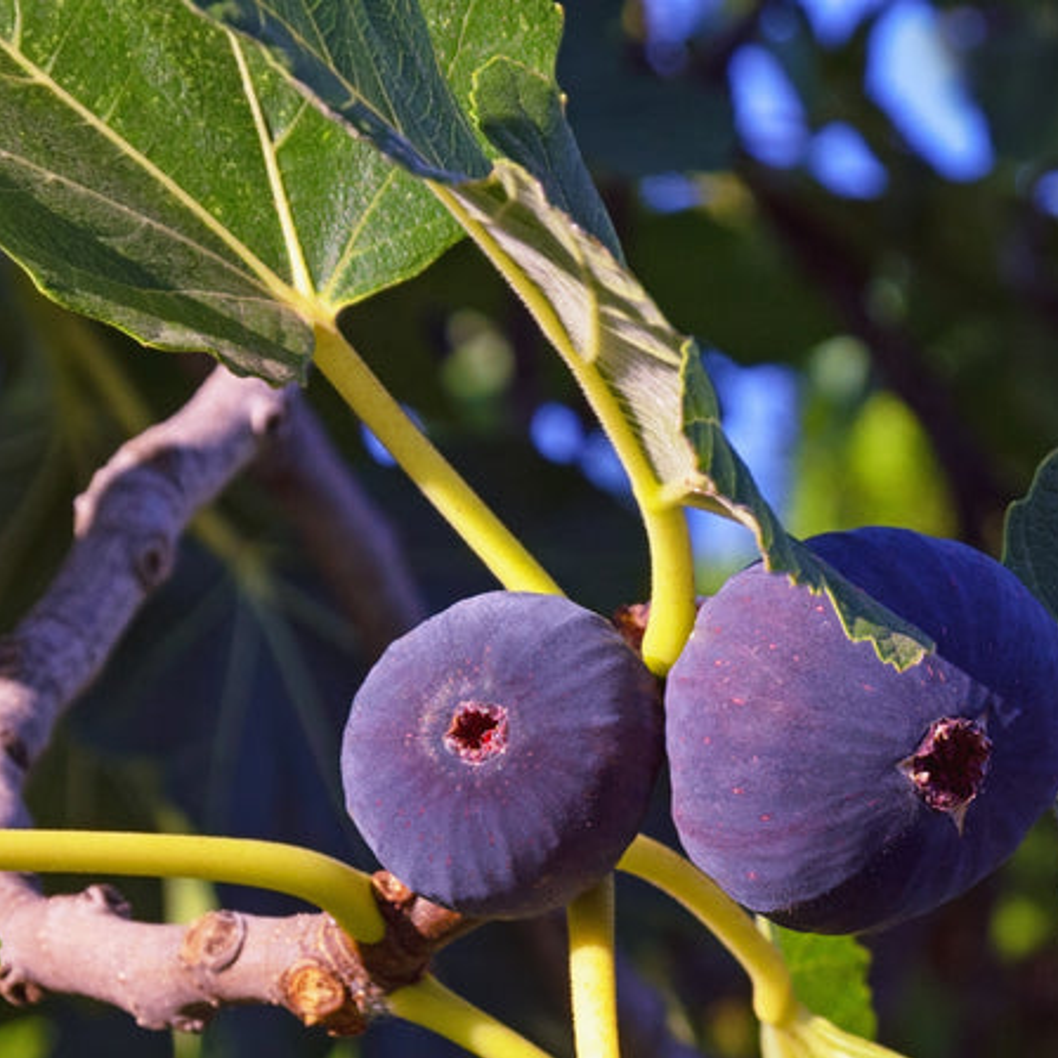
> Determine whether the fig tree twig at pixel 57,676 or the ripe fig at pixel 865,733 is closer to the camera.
the ripe fig
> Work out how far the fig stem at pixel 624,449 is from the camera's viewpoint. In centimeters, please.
33.1 cm
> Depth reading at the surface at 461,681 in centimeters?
32.1 cm
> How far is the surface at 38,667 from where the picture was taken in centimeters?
42.0 cm
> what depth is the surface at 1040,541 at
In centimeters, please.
37.2 cm
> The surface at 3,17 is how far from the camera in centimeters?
34.8 cm
